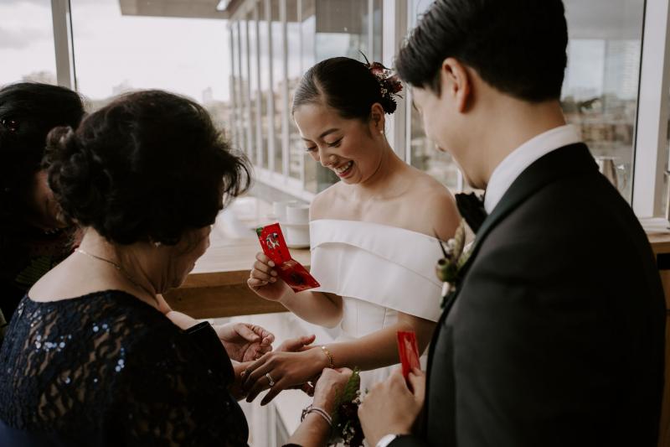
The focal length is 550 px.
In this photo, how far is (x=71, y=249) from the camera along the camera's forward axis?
1469 mm

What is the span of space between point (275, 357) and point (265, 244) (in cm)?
38

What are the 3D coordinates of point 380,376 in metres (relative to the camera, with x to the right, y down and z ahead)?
(0.15, 0.50, 1.77)

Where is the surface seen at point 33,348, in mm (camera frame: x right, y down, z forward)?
(-473, 196, 859)

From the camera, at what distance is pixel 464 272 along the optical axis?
848 mm

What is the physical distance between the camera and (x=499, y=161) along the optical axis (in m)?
0.85

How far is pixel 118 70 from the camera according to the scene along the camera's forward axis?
300cm

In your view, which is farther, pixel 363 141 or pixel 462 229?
pixel 363 141

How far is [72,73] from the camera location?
8.80 ft

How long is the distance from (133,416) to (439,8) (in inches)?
30.1

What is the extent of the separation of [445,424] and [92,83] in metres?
2.71

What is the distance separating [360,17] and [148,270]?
2779mm

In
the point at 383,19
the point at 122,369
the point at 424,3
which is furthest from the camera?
the point at 383,19

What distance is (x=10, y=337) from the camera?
37.2 inches

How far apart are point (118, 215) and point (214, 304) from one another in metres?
1.55

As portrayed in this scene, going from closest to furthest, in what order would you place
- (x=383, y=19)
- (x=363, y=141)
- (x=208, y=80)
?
(x=363, y=141) → (x=383, y=19) → (x=208, y=80)

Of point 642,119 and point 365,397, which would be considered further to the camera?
point 642,119

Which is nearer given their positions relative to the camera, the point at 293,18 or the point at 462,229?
the point at 462,229

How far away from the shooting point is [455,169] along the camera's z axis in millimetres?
3180

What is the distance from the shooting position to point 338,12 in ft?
11.5

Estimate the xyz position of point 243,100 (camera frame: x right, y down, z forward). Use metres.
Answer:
(-1.43, -1.91, 8.51)

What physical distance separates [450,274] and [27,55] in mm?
2538

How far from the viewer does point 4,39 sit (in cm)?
260
